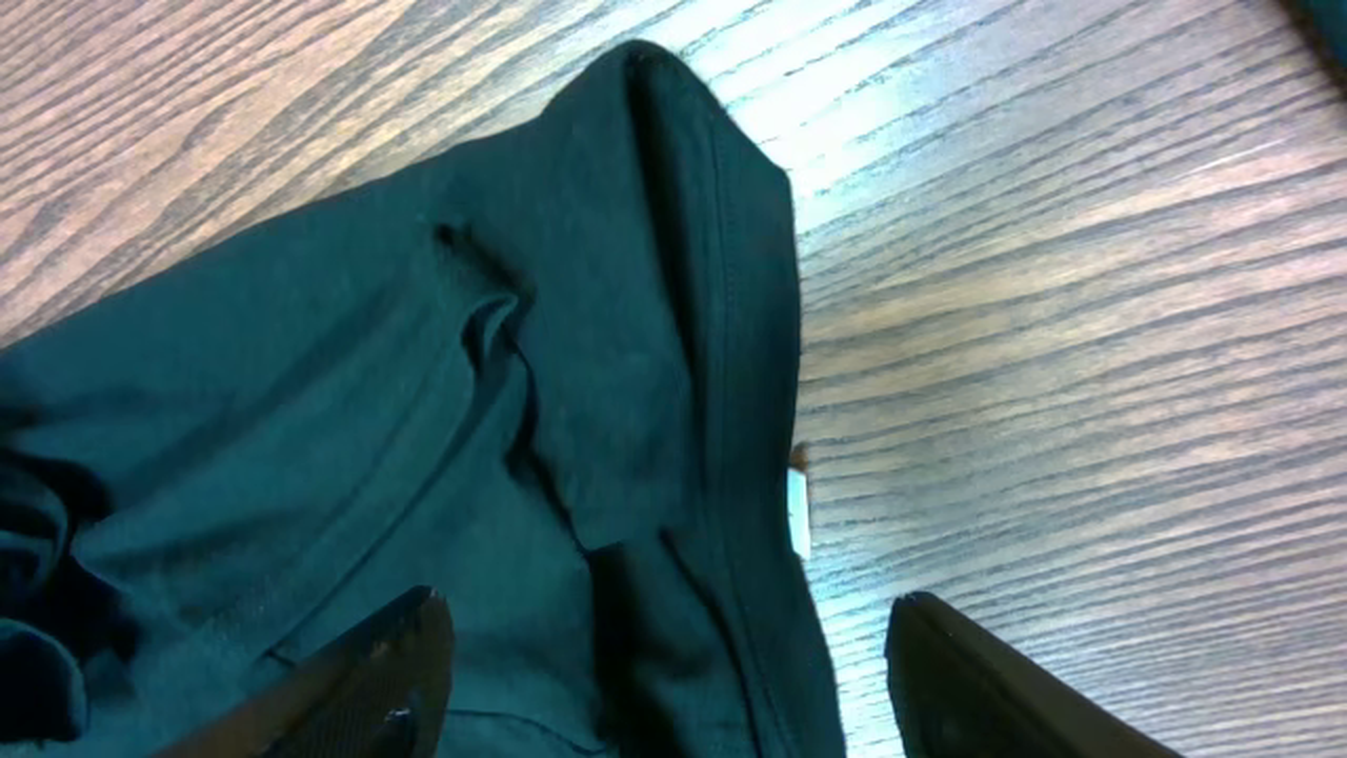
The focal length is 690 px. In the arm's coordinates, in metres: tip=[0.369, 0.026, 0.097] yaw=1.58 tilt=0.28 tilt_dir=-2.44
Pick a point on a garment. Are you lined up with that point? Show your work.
Garment: at (447, 390)
Going straight down, the gripper lands at: (731, 432)
Gap right in the picture ≈ -0.079 m
Gap up in the picture ≈ 0.010 m
Picture right, in the arm's axes = (cos(yaw), sin(yaw)) = (cos(1.58), sin(1.58)) = (-0.009, 1.000)
Picture up, in the arm's axes = (-sin(yaw), cos(yaw)) = (-1.000, -0.009)
Move = gap right × picture right + gap up × picture up = -0.079 × (-0.009, 1.000) + 0.010 × (-1.000, -0.009) = (-0.009, -0.079) m
Goal = tip + move = (0.369, 0.026) + (-0.009, -0.079) = (0.360, -0.053) m
Length of the move = √((-0.009)² + (-0.079)²) = 0.080 m
Lined up (within 0.02 m)? 0.080 ≥ 0.02, so no
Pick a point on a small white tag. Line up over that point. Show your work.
Small white tag: at (796, 485)
Going straight down, the gripper lands at: (731, 432)
Gap right in the picture ≈ 0.018 m
Gap up in the picture ≈ -0.017 m
Picture right, in the arm's axes = (cos(yaw), sin(yaw)) = (cos(1.58), sin(1.58)) = (-0.009, 1.000)
Picture up, in the arm's axes = (-sin(yaw), cos(yaw)) = (-1.000, -0.009)
Move = gap right × picture right + gap up × picture up = 0.018 × (-0.009, 1.000) + (-0.017) × (-1.000, -0.009) = (0.017, 0.018) m
Goal = tip + move = (0.369, 0.026) + (0.017, 0.018) = (0.386, 0.044) m
Length of the move = √(0.017² + 0.018²) = 0.025 m
Lined up to begin with (within 0.02 m)? 0.025 ≥ 0.02, so no
